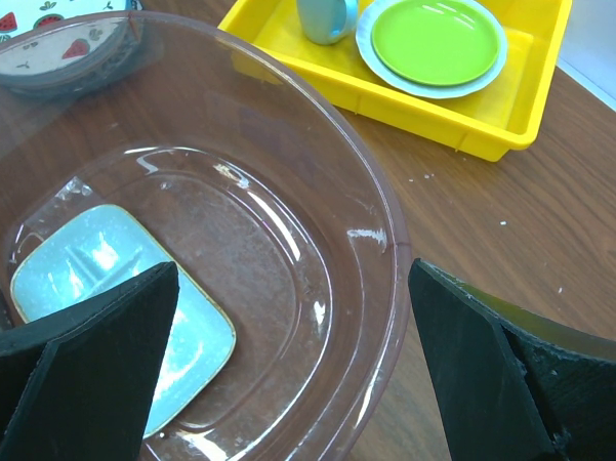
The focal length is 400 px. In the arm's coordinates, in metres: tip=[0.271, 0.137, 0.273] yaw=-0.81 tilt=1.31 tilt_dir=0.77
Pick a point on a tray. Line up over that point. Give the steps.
Tray: pixel (466, 125)
Spot straight below the gripper: (297, 355)
Error right in the image ≈ 0.173 m
Error up in the image ≈ 0.216 m
Image right, in the arm's axes = (cos(yaw), sin(yaw)) = (cos(-0.81), sin(-0.81)) = (0.689, -0.724)
Image up, in the arm's axes = (-sin(yaw), cos(yaw)) = (0.724, 0.689)
Move = error right · image right + error up · image up = 0.173 · (0.689, -0.724) + 0.216 · (0.724, 0.689) = (0.276, 0.024) m
New position = tip + move = (0.271, 0.137) + (0.276, 0.024) = (0.547, 0.161) m
Distance to move = √(0.276² + 0.024²) = 0.277 m
Already lined up (within 0.02 m)? 0.277 ≥ 0.02, so no
